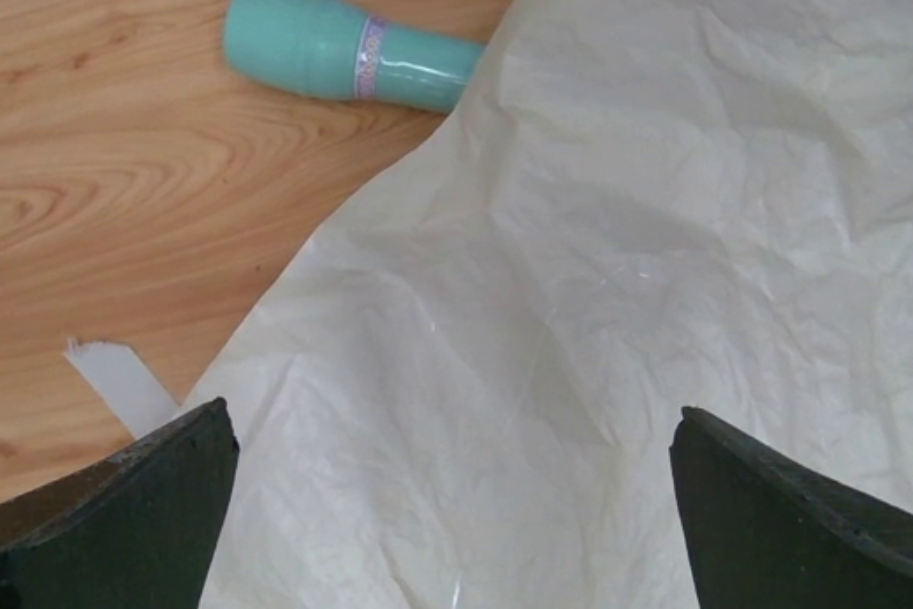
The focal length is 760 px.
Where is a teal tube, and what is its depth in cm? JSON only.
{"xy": [352, 51], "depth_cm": 33.2}
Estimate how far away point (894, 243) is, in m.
0.355
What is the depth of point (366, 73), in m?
0.335
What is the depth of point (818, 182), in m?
0.354
